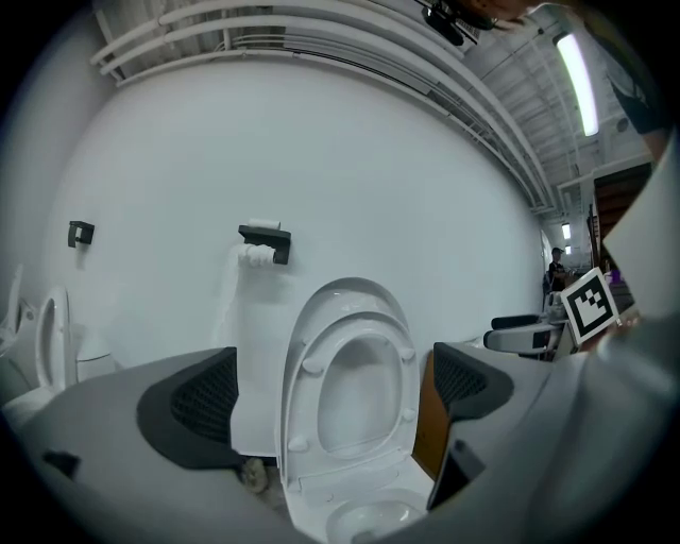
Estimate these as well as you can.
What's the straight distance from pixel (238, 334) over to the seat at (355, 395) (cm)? 43.6 centimeters
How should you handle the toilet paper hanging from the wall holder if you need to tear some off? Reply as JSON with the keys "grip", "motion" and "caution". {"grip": "pinch the loose hanging end lightly between both fingers", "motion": "pull down gently to unroll a little, then tug sharply sideways to tear it", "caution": "the paper is thin and rips easily, so keep it dry and don't yank the roll off its holder"}
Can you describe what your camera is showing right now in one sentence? Between my two gripper fingers I see a white toilet with its lid and seat raised against a plain white wall that has a toilet paper holder on it, with another toilet at the left and a black-and-white square marker and a person in the background at the right.
